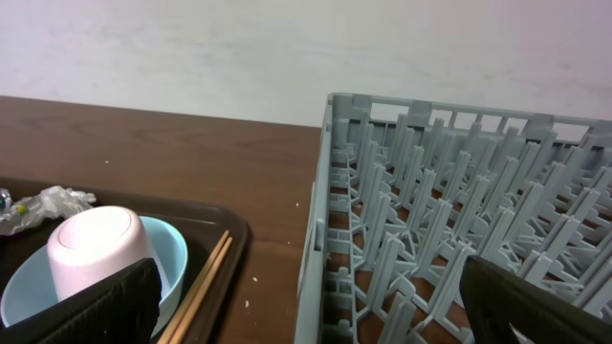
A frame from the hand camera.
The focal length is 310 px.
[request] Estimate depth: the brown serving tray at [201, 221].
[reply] around 36.1cm
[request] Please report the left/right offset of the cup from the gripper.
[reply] left 13.7cm
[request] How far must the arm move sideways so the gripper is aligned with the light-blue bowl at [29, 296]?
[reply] left 19.9cm
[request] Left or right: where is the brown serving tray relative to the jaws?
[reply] left
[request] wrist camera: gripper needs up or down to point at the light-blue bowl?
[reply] down
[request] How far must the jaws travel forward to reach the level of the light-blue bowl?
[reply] around 9.1cm
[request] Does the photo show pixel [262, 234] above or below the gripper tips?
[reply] above
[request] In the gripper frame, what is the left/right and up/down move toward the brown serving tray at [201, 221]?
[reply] left 12.0cm, down 13.2cm
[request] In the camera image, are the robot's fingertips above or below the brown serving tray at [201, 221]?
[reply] below
